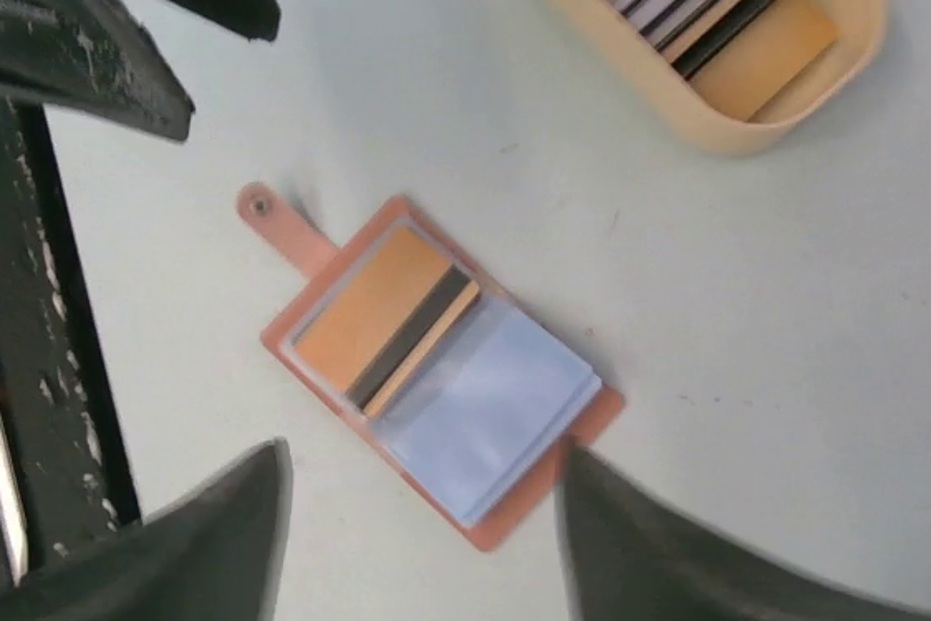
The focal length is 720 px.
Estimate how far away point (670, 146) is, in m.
0.367
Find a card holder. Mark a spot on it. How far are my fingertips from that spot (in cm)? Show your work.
Where the fingertips would meet: at (420, 460), depth ≈ 14.9 cm
Card holder: at (405, 338), depth ≈ 35.7 cm
Forward = object depth - fingertip depth = 35.7 - 14.9 = 20.8 cm
Right of the fingertips ≈ -1.0 cm
Down from the fingertips ≈ -3.7 cm
Total distance = √(forward² + right² + down²) = √(20.8² + (-1.0)² + (-3.7)²) = 21.2 cm
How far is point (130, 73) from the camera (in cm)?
18.4
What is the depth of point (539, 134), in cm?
37.2
